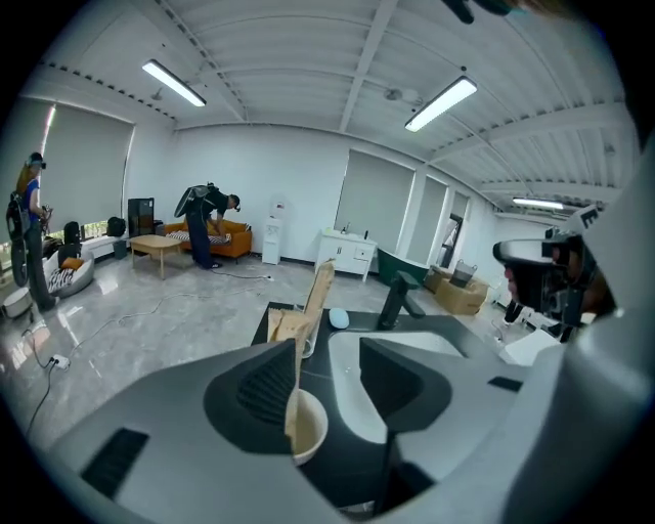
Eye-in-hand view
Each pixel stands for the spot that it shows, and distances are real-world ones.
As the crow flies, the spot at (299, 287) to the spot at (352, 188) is 214.6 cm.
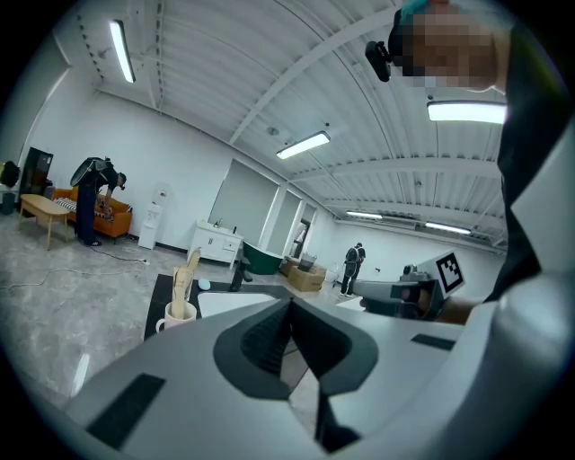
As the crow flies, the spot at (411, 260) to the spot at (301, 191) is 421.6 cm.
